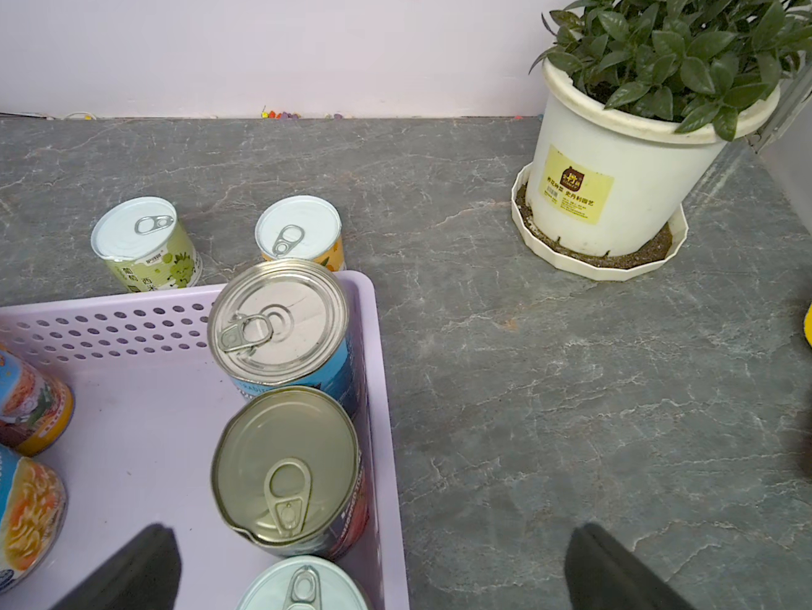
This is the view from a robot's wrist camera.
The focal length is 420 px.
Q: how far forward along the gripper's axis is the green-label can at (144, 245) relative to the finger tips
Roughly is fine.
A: 0.29 metres.
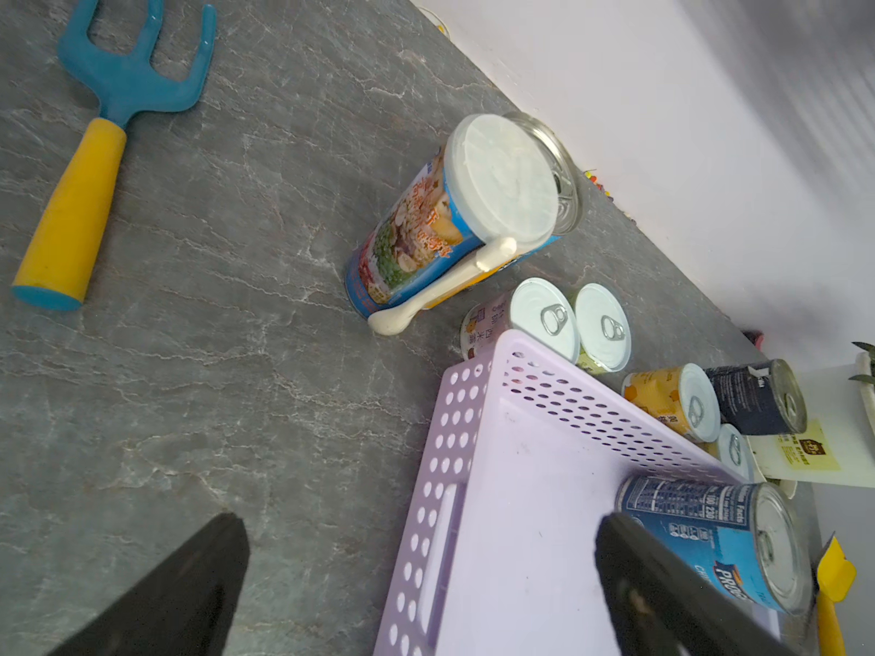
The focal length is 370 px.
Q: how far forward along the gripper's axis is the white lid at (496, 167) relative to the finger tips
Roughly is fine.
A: 0.12 metres.
